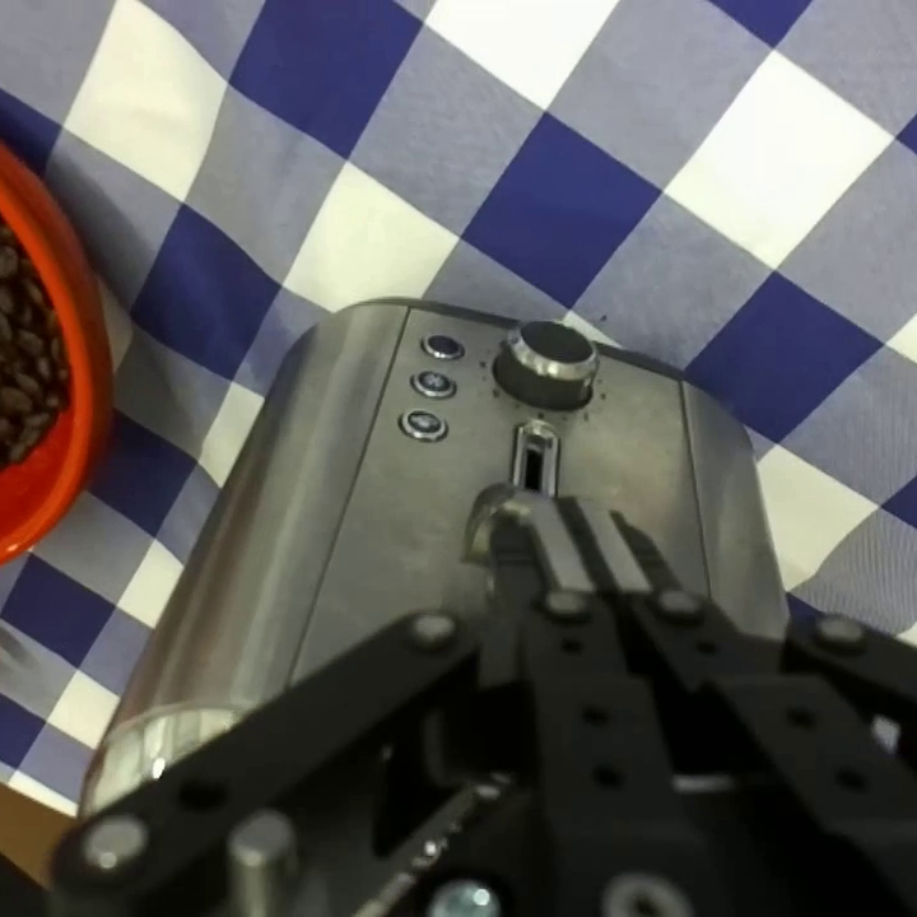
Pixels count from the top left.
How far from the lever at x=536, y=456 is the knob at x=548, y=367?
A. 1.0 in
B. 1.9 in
A.
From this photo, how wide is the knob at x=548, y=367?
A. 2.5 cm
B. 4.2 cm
A.
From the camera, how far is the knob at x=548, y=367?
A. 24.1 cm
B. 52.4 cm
A.
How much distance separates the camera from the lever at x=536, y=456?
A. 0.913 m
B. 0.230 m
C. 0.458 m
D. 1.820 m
B.
